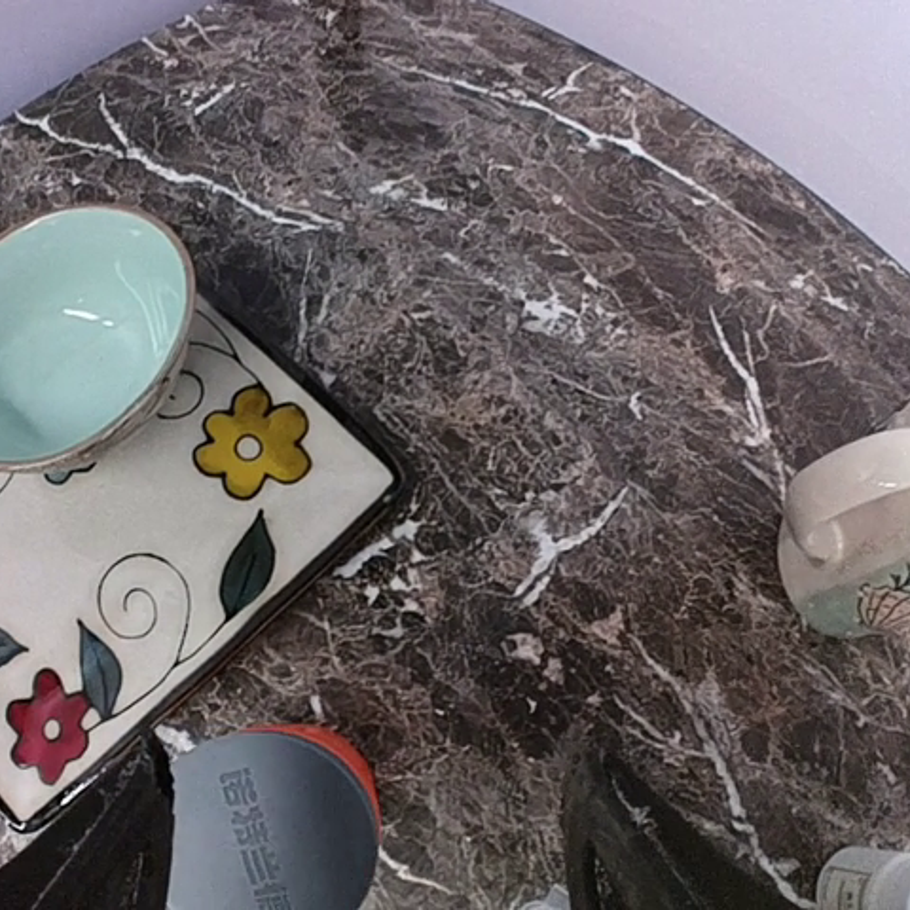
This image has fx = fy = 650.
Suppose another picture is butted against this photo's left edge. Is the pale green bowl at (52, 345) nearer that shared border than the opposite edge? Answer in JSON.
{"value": "yes"}
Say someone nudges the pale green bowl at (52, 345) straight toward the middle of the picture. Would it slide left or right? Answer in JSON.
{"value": "right"}
